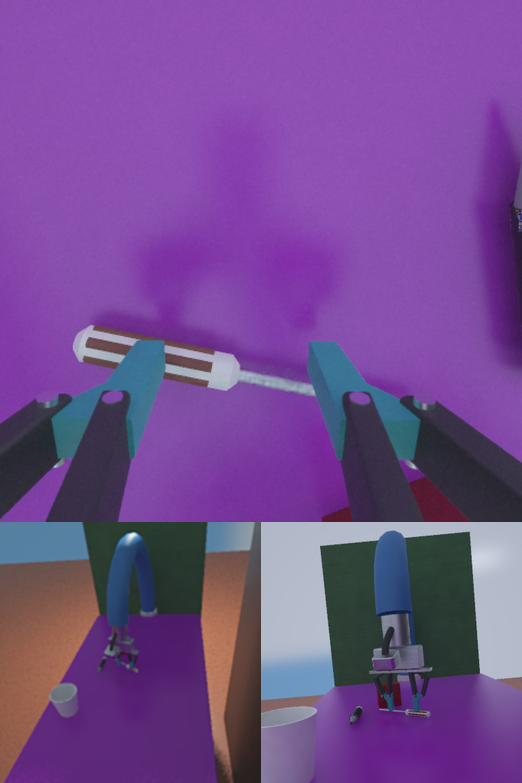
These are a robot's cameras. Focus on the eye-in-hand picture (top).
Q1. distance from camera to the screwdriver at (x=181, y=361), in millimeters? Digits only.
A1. 116

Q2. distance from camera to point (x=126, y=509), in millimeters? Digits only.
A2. 150

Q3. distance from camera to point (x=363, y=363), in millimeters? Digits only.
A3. 135

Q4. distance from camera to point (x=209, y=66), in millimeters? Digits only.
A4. 102

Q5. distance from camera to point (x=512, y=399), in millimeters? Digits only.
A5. 144

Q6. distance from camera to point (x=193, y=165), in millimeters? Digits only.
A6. 110

